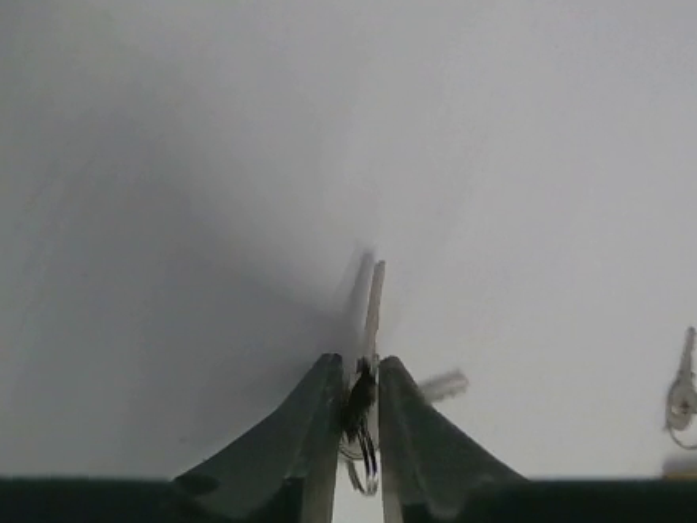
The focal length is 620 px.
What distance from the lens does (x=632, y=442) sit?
0.21m

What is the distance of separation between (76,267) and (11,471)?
4.1 cm

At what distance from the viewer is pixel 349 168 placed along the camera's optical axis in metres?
0.15

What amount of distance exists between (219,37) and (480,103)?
2.82 inches

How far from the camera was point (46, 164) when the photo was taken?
0.381 feet

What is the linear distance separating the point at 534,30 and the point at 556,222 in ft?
0.18

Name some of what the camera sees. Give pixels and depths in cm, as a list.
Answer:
- key [371,311]: 15.3 cm

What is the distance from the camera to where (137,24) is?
0.12 m

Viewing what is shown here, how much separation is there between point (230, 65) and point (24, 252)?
0.06m

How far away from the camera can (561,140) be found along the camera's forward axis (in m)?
0.18

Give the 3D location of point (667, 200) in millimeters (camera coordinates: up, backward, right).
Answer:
(21, -211, 111)

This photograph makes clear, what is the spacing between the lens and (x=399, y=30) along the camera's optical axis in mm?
151

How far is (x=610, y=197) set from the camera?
0.641 ft

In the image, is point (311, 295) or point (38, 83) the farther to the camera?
point (311, 295)

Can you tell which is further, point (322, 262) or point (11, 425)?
point (322, 262)

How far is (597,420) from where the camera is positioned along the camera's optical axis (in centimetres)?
20.3

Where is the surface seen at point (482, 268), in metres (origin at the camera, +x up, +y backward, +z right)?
(-0.002, -0.171, 0.037)

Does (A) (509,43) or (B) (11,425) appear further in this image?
(A) (509,43)
